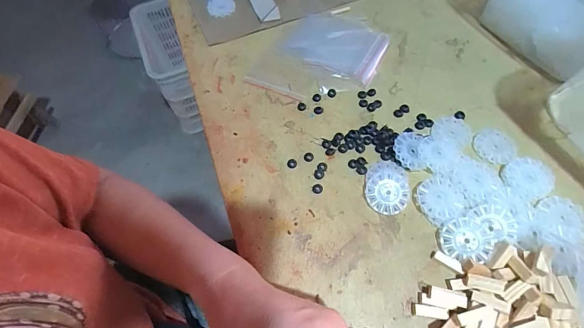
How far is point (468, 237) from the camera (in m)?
0.262
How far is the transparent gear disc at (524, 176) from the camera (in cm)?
29.1
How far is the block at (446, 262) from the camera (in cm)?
26.1
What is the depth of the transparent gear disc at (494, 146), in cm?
31.7
